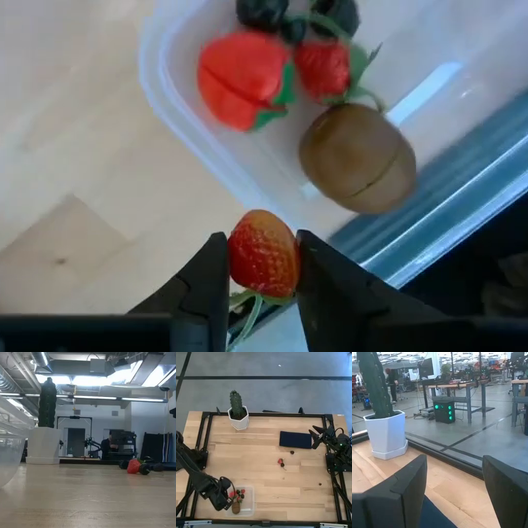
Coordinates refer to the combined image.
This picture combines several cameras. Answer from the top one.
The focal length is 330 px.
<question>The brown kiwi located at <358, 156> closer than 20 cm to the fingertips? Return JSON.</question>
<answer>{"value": true}</answer>
